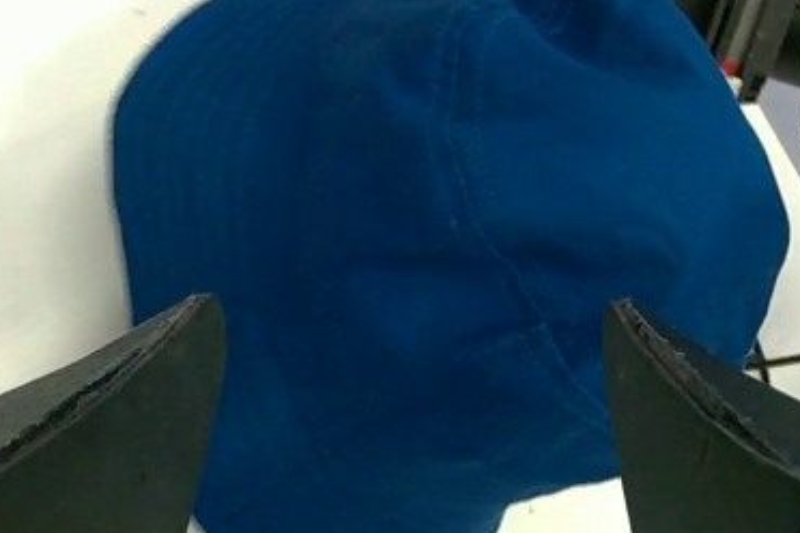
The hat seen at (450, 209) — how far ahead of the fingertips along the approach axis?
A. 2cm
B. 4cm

B

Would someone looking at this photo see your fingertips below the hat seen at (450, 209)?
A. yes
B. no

A

